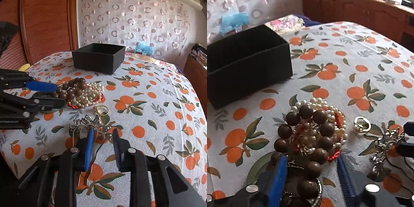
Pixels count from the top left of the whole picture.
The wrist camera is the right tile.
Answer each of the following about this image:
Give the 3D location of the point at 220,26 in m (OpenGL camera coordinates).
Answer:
(-1.109, 0.986, -1.566)

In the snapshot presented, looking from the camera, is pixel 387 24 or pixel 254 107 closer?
pixel 254 107

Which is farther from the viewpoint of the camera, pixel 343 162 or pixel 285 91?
pixel 285 91

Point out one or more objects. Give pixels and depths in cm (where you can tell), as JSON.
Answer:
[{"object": "brown bead bracelet", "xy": [309, 150]}, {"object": "table", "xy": [364, 77], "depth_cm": 23.3}]

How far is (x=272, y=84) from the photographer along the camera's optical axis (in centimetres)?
22.5

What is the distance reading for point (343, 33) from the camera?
358 millimetres

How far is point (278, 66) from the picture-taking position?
211 millimetres

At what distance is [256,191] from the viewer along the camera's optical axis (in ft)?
0.220

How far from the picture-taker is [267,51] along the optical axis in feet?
0.614

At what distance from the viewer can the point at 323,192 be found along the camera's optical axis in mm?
124

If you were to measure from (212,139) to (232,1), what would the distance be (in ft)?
6.639

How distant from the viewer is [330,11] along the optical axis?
5.325 ft

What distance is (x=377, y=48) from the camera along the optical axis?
306 millimetres

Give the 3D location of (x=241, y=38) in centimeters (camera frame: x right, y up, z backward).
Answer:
(-12.9, 12.5, -26.1)

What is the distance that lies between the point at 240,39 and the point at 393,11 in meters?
1.266

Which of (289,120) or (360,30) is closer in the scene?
(289,120)

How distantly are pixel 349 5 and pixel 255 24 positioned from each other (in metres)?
1.186
